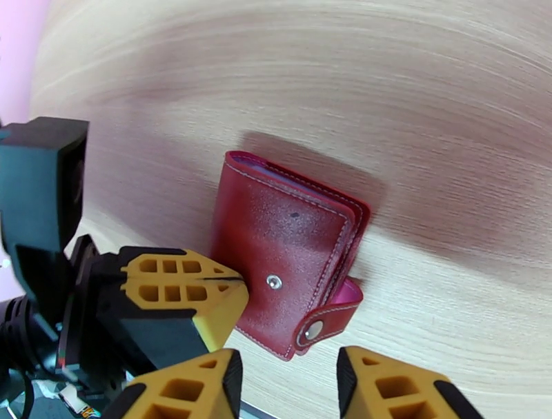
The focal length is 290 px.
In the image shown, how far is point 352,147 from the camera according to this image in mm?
127

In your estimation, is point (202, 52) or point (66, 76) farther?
point (66, 76)

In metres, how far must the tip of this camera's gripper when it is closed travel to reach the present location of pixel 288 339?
0.06

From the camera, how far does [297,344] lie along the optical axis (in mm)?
121

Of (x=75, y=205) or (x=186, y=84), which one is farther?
(x=186, y=84)

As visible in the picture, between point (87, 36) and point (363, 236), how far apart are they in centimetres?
33.4

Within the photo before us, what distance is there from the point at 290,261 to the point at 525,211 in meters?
0.12

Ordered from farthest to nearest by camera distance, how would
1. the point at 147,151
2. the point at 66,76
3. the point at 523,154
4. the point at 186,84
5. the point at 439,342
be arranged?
the point at 66,76
the point at 147,151
the point at 186,84
the point at 439,342
the point at 523,154

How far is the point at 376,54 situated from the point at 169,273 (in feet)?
0.47

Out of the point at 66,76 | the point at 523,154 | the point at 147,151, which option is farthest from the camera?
the point at 66,76

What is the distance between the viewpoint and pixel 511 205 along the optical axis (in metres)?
0.10

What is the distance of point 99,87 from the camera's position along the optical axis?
206mm

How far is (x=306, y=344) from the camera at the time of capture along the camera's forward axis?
12.4 cm

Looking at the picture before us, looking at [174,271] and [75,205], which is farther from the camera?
[174,271]

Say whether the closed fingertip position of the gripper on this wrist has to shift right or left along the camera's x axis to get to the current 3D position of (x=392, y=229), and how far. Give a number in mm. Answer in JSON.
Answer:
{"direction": "right", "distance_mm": 46}

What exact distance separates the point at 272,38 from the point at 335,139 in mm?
63

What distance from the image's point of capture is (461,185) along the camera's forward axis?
108mm

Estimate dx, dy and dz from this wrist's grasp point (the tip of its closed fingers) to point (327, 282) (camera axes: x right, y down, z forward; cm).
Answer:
(1.6, -1.9, 4.1)

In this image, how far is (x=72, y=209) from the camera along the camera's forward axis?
9.1 cm

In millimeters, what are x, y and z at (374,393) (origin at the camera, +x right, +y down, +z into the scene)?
(22, 45, 61)

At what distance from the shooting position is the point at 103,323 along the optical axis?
0.10 m

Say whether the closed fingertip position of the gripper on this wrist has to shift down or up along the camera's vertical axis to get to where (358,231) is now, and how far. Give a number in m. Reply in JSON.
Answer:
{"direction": "up", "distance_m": 0.042}

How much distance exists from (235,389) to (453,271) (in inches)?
4.20

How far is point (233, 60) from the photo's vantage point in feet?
0.46

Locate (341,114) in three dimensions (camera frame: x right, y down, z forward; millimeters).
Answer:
(25, -46, 125)

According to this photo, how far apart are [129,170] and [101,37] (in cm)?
15.0

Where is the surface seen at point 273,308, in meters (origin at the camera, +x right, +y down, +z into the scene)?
(-0.007, 0.049, 0.149)
